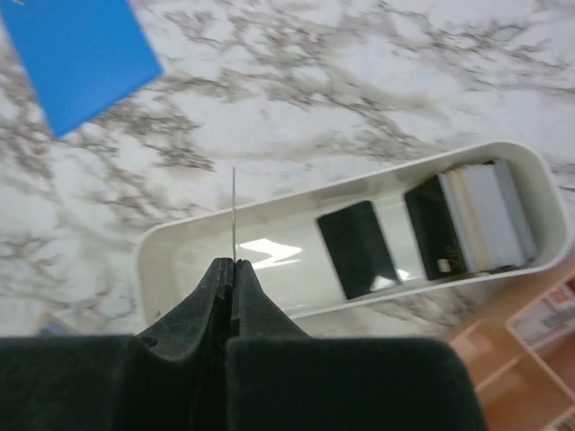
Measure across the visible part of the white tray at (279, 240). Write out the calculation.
True span ≈ 26.6 cm
Edges: (245, 258), (560, 198)
Span in pixels = √((560 − 245)² + (258 − 198)²) = 321 px
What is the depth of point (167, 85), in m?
0.46
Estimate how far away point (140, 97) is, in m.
0.47
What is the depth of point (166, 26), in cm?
47.6
